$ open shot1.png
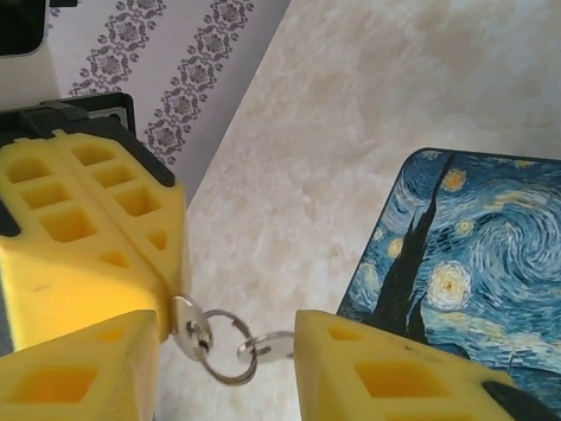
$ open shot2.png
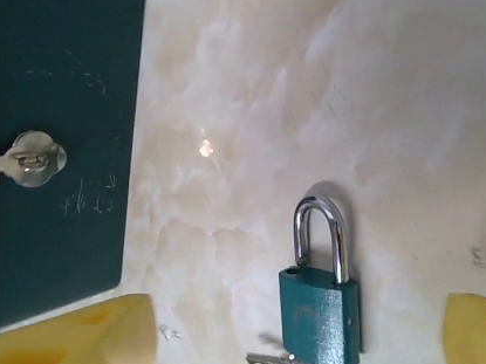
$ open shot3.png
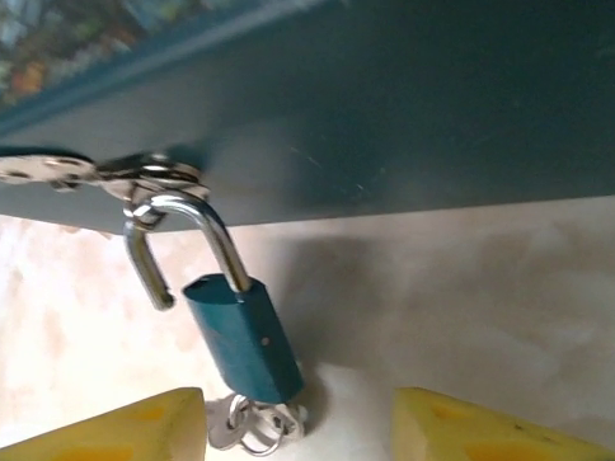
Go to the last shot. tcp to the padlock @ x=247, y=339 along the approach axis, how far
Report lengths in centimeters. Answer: 1.0 cm
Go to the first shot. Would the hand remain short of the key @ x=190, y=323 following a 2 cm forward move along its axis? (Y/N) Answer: N
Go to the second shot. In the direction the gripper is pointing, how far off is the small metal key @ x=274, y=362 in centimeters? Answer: 3.8 cm
